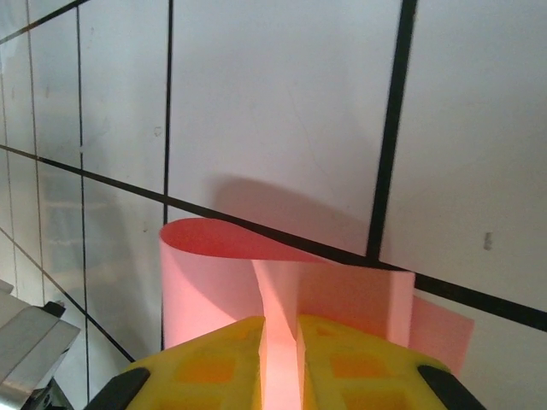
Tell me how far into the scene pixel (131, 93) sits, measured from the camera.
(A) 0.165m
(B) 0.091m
(A) 0.165m
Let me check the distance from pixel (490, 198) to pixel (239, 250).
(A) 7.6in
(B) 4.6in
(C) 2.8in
(C) 2.8in
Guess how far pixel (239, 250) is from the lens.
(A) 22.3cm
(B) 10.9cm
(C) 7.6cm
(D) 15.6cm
(B) 10.9cm
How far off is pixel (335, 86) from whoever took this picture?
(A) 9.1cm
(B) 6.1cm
(A) 9.1cm
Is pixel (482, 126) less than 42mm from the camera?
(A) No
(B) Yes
(A) No
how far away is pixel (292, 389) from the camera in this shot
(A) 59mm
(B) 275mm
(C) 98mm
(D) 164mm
(C) 98mm
